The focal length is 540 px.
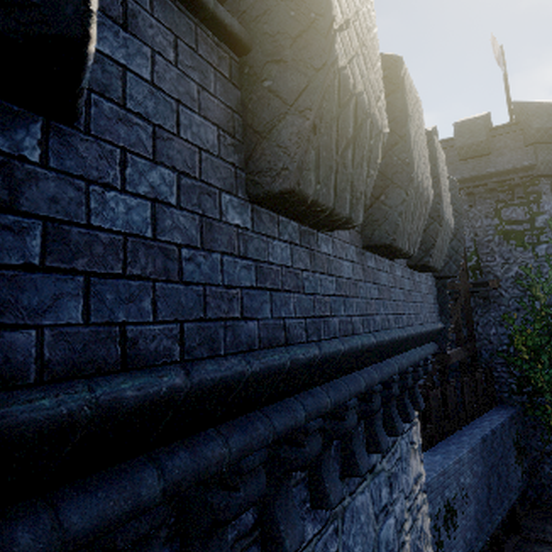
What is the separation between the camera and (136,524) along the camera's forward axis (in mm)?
1953

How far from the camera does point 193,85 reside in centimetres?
235

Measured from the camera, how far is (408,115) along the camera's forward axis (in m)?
5.12

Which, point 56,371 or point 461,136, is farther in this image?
point 461,136

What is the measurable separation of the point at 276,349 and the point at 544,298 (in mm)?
25297

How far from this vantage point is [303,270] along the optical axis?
140 inches

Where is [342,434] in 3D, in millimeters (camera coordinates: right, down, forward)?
(498, 1244, 4633)

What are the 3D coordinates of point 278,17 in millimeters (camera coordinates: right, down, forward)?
(8, -1371, 2777)

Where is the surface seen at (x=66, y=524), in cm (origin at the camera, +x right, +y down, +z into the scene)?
(-61, 71, 158)

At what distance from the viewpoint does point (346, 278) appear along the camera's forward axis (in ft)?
14.9

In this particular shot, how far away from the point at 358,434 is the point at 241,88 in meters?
4.06

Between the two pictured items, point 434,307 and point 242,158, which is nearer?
point 242,158

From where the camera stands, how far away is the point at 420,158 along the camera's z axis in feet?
18.3

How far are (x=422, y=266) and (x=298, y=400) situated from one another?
441 centimetres

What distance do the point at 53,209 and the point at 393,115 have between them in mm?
4228

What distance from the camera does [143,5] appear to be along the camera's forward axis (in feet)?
6.58

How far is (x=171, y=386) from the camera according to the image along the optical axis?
1.91m

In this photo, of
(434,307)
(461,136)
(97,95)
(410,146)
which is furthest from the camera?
(461,136)

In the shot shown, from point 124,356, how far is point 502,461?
22.5 meters

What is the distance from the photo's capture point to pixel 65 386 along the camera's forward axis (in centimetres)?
146

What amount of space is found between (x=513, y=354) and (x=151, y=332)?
26.6 meters

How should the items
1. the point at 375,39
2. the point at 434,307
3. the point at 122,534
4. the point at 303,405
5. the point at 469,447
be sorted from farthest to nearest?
the point at 469,447 > the point at 434,307 > the point at 375,39 > the point at 303,405 > the point at 122,534
